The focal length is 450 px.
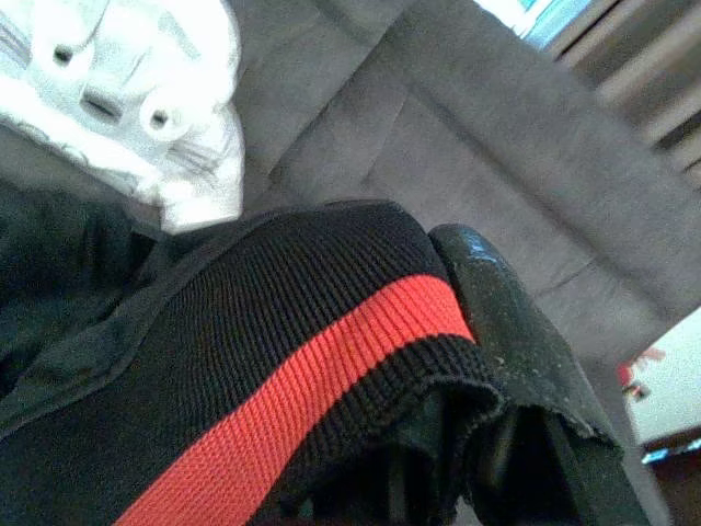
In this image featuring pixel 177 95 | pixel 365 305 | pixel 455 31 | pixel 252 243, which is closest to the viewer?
pixel 365 305

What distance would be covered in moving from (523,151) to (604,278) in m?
0.33

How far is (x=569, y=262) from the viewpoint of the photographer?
911mm

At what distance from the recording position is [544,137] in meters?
0.83

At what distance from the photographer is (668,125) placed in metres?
0.97

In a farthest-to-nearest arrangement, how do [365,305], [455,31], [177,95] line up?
1. [455,31]
2. [177,95]
3. [365,305]

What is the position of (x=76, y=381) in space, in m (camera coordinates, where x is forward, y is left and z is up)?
(0.107, 0.067, -0.030)

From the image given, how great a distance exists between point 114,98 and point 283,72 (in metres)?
0.37

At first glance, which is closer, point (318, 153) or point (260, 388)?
point (260, 388)

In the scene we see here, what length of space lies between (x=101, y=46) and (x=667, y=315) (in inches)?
44.46

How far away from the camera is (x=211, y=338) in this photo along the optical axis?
8.0cm

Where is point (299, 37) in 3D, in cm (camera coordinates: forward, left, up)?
(82.0, 9.6, 40.9)

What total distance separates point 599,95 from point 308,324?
949mm

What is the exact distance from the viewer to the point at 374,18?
2.687 feet

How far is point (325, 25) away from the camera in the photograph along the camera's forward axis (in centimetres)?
81.8

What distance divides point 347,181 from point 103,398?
820 millimetres

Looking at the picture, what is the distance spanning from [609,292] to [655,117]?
1.311 ft

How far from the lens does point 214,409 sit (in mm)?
71

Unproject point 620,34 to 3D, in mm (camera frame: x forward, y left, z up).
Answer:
(898, -549, 455)

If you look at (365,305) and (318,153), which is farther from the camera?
(318,153)

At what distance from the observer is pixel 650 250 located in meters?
0.89

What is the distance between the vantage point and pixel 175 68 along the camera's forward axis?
0.54 metres

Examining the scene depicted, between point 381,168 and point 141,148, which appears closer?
point 141,148
